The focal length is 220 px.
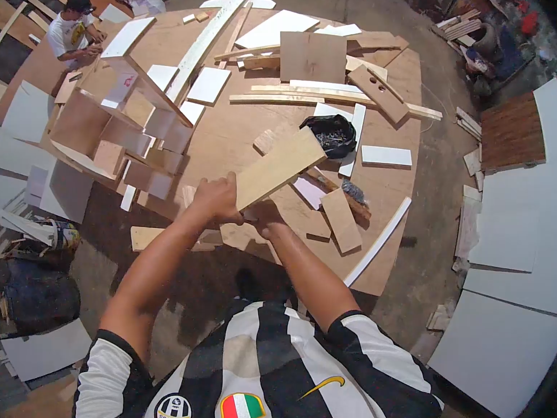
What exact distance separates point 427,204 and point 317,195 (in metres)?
1.111

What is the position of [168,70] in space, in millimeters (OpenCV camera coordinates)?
(-343, -442, 543)

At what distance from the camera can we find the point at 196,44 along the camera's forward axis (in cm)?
82.6

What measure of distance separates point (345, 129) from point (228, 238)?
568 millimetres

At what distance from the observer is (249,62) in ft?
2.530

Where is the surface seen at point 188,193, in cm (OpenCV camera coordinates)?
(-21.1, -3.6, 49.1)

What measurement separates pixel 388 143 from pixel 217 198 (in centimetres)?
66.5

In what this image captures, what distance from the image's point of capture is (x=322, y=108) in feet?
2.517

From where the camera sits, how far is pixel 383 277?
0.758 metres

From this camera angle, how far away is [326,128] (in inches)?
29.76

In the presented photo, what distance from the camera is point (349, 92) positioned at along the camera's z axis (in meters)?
0.773

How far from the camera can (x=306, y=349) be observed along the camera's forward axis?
0.334m

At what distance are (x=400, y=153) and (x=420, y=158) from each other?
801 mm

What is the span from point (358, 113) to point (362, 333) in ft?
2.466

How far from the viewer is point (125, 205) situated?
76.0 cm

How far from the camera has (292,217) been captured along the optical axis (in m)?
0.769

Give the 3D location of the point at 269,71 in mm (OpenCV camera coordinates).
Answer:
(-29, -579, 807)
